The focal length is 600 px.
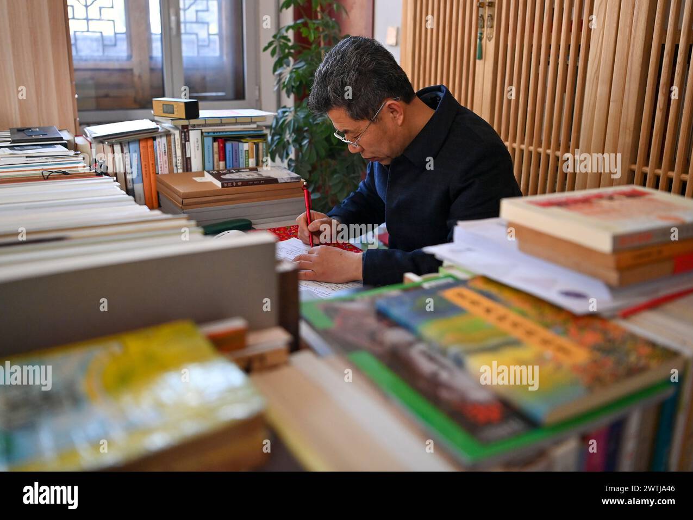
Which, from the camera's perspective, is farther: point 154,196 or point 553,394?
point 154,196

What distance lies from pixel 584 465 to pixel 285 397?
1.17 feet

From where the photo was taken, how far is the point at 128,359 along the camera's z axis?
643 mm

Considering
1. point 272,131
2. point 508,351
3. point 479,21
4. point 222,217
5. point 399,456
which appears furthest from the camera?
point 272,131

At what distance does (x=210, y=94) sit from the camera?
463 cm

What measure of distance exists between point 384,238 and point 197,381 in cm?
189

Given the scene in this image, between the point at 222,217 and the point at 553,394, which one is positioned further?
the point at 222,217

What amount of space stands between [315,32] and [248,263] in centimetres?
334

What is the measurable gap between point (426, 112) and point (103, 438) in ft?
5.33

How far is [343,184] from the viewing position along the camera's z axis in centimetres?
375

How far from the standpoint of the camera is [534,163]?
2.70 m

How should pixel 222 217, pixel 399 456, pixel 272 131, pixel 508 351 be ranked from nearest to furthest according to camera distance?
pixel 399 456 < pixel 508 351 < pixel 222 217 < pixel 272 131

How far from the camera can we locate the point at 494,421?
2.05 ft

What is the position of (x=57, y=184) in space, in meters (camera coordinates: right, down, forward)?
(-0.60, -0.16, 1.24)

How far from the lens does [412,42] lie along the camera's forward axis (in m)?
3.37

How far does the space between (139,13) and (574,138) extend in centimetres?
316

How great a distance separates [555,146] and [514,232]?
1.74 metres

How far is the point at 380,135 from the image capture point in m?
1.88

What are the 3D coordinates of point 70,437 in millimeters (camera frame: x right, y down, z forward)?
(-243, 156, 529)

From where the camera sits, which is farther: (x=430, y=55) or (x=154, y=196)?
(x=430, y=55)

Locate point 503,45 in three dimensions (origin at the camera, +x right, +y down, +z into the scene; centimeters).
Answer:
(73, -99, 279)

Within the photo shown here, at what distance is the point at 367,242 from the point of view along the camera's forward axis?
7.39 feet

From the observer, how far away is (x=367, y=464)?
0.59 m
